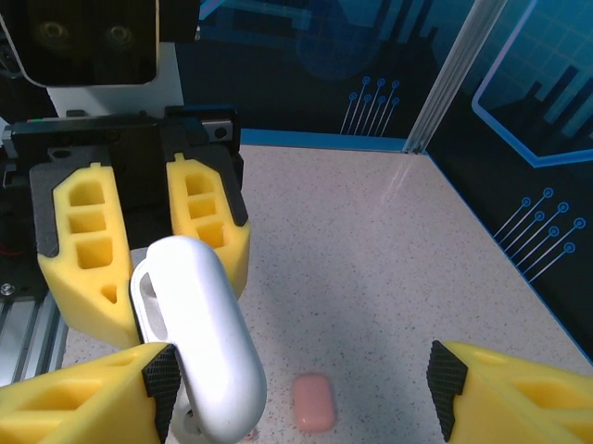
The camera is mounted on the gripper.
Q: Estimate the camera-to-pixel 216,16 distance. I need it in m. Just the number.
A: 0.628
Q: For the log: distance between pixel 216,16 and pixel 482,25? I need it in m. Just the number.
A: 0.530
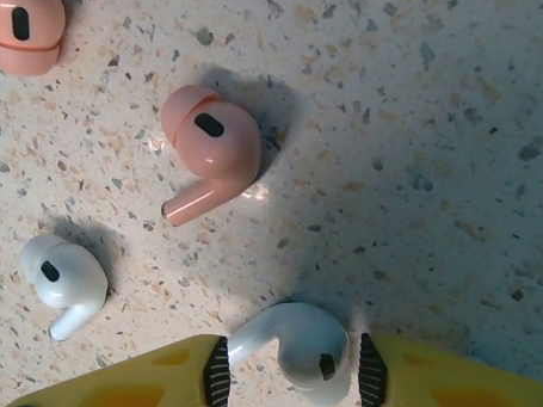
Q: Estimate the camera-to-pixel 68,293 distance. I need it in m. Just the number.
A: 0.111
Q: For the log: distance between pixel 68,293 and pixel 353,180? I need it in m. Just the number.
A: 0.071
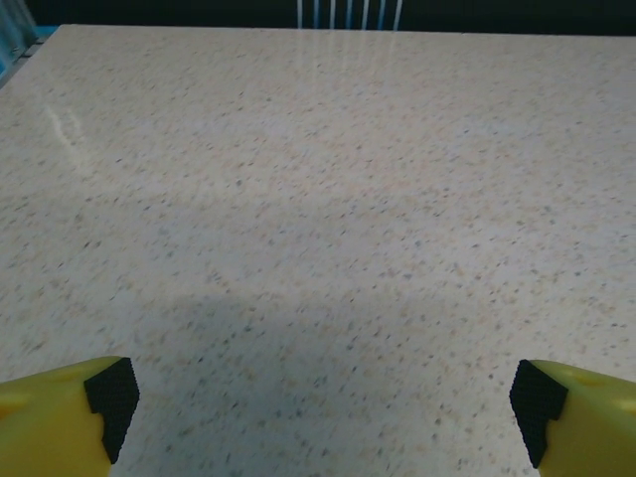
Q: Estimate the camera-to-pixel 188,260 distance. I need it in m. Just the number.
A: 0.227
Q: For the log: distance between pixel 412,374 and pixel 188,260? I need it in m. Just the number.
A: 0.139
